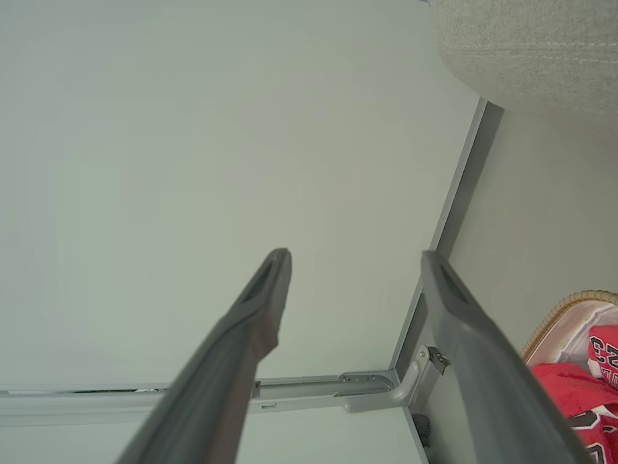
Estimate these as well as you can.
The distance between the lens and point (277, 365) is 38.6 in.
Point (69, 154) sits 25.0 in from the camera.
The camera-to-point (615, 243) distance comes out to 17.0 in.
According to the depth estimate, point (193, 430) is 2.3 in from the camera.
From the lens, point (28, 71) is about 22.5 in away.
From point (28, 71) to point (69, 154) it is 5.4 in.
